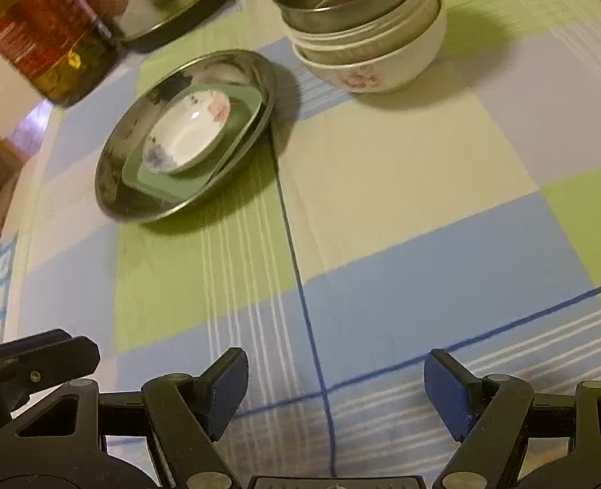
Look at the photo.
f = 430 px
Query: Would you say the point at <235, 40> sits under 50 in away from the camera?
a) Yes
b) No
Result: a
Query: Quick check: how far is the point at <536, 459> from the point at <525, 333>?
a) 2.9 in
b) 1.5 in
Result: a
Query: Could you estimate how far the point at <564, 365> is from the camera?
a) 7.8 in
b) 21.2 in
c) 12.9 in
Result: a
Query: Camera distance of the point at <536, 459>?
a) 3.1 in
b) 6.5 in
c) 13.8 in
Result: b
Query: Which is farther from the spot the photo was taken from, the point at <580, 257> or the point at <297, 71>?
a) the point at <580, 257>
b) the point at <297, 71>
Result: b
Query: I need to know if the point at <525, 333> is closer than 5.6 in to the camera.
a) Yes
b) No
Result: b
